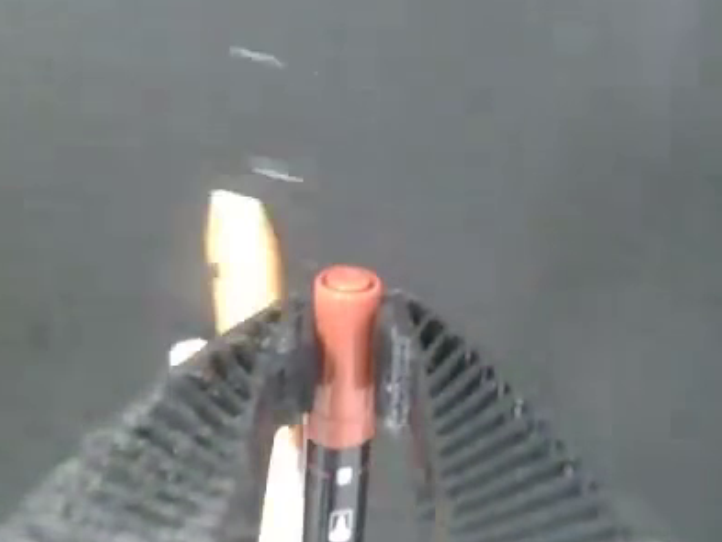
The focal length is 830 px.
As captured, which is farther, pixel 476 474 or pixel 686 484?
pixel 686 484

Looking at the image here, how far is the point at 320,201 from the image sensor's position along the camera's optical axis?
0.736ft

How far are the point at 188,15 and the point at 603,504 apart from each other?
6.94 inches

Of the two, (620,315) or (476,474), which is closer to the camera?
(476,474)

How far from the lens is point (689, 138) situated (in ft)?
0.73

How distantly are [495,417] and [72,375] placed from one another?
159 millimetres

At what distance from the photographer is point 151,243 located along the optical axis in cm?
22.6

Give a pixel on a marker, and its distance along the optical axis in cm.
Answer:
(337, 500), 13.6 cm

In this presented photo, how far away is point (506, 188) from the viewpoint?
0.733 ft

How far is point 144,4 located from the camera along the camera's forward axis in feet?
0.72

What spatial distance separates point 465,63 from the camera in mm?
220

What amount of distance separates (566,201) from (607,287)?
0.03 meters

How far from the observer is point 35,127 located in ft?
0.73

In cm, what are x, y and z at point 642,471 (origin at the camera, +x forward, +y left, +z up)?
(23.2, -7.9, -5.6)

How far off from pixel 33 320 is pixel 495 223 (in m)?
0.12

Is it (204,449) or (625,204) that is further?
(625,204)

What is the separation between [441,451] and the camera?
0.316 feet

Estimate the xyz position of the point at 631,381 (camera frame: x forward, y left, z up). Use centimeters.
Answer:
(22.9, -7.5, -3.1)
